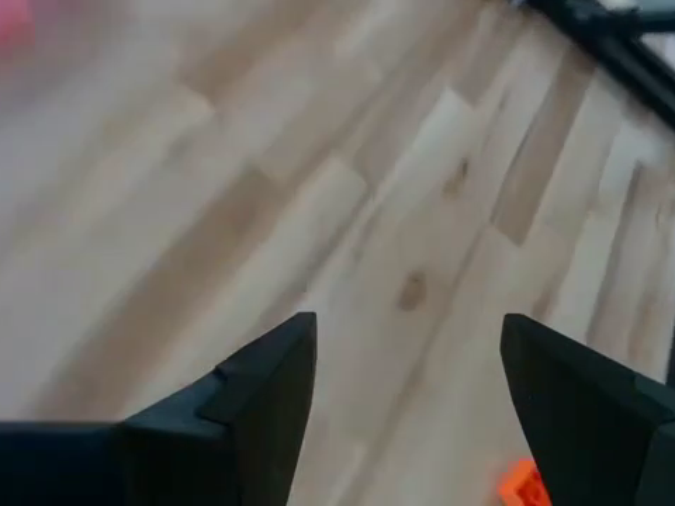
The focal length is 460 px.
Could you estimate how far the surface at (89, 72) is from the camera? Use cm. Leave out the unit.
30.9
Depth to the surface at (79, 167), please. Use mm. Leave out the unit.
287
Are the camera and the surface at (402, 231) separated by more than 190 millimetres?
Yes
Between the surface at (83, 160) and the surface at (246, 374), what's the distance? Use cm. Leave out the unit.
26.7
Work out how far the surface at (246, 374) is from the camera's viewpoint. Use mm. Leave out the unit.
74
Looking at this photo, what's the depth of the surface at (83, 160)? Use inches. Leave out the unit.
11.4
